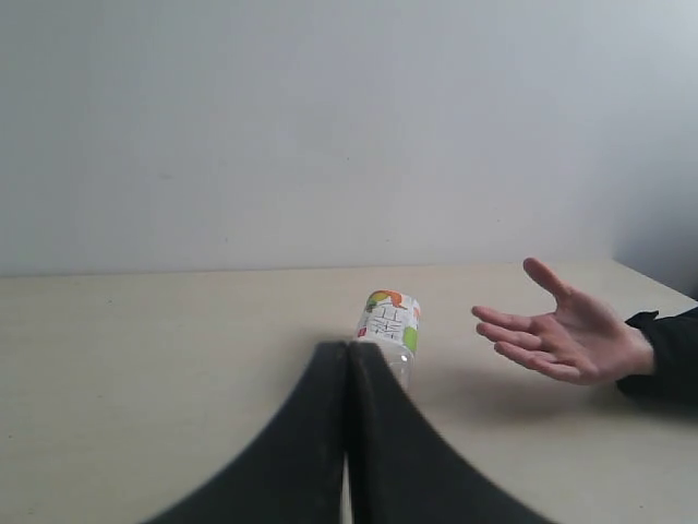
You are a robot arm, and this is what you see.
> What's the distance to the bottle seen at x=390, y=323 from the camera position? Answer in a sentence.
The depth at the bottle seen at x=390, y=323 is 519 mm.
> How much greater is the camera distance to point x=93, y=430 than to point x=321, y=406? Answer in a sentence.
From the camera, point x=93, y=430 is more distant than point x=321, y=406 by 319 mm.
> Is the camera more than 350 mm away from point x=447, y=281?
yes
> If I'm looking through this camera, how far away is point x=111, y=156? Answer in a sentence.
The camera's distance to point x=111, y=156 comes out to 586 mm.
> what depth is point x=544, y=366 at
Answer in a sentence.
Relative to the camera, point x=544, y=366 sits at a depth of 468 mm.
